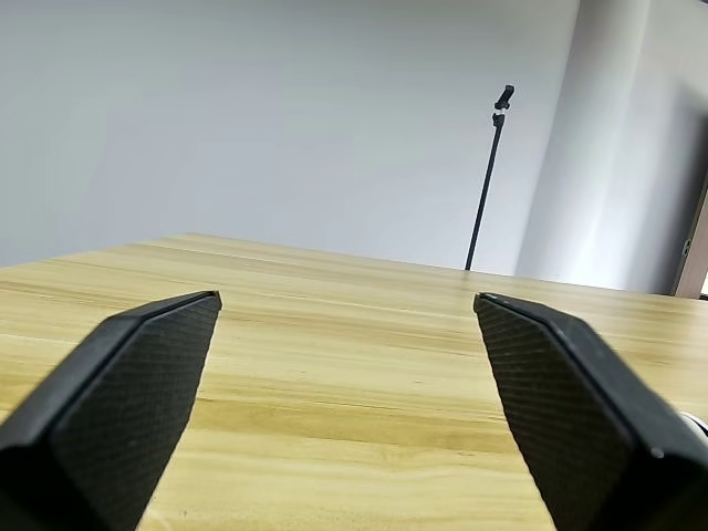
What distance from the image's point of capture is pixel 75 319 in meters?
0.282

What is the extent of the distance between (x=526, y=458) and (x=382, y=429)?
0.140 meters

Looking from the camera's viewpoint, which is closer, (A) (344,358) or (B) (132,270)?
(A) (344,358)

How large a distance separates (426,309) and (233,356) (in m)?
0.267

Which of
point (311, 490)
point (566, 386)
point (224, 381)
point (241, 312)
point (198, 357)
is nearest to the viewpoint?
point (566, 386)

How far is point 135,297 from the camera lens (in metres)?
0.349

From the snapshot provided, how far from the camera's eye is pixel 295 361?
26.7 cm

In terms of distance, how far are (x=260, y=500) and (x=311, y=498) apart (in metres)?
0.022

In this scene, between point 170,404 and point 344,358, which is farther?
point 344,358

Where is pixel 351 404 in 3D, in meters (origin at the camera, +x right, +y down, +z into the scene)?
(-0.003, 0.079, 0.222)

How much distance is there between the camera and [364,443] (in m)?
0.189

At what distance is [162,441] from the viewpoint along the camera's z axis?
71 millimetres

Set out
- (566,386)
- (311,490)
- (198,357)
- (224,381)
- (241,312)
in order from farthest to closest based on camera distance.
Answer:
(241,312)
(224,381)
(311,490)
(198,357)
(566,386)

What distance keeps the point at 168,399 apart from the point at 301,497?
4.16 inches

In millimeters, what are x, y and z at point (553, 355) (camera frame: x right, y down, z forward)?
(38, 13, 64)

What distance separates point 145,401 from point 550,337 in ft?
0.262

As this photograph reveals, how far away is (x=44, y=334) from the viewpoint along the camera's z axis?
0.823 feet

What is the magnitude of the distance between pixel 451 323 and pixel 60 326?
1.240 feet

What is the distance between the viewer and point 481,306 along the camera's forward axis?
0.097m

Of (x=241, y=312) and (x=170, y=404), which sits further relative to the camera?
(x=241, y=312)

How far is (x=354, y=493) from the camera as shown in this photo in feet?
0.512

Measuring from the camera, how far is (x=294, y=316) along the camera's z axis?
1.178ft

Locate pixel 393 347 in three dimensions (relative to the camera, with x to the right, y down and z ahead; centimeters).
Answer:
(3.5, 5.9, 31.4)
